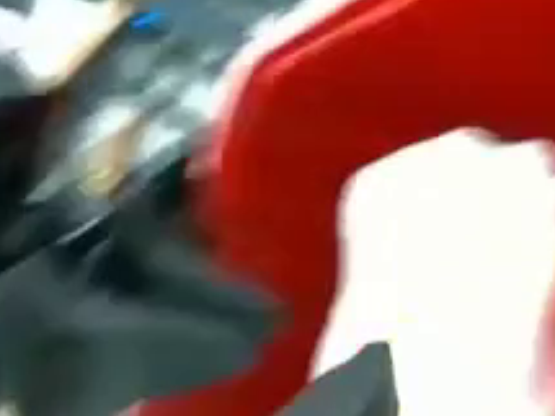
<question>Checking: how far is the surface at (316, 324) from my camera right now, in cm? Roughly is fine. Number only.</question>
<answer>39</answer>
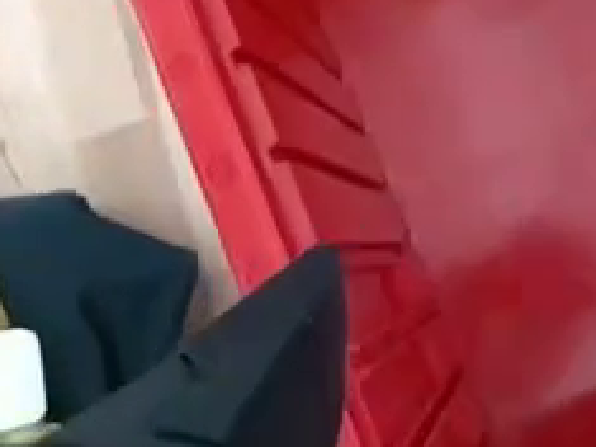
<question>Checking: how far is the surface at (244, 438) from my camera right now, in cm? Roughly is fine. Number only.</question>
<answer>7</answer>
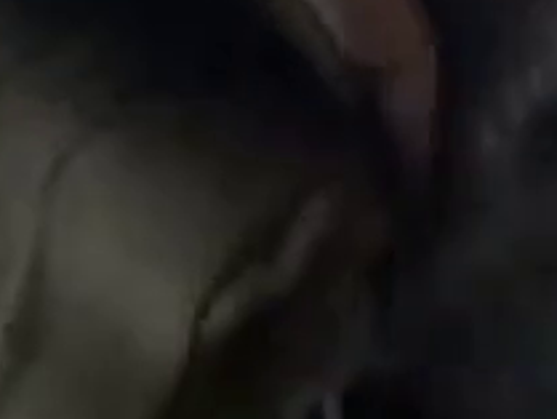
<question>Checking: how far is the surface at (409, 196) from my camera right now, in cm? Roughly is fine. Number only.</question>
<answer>7</answer>
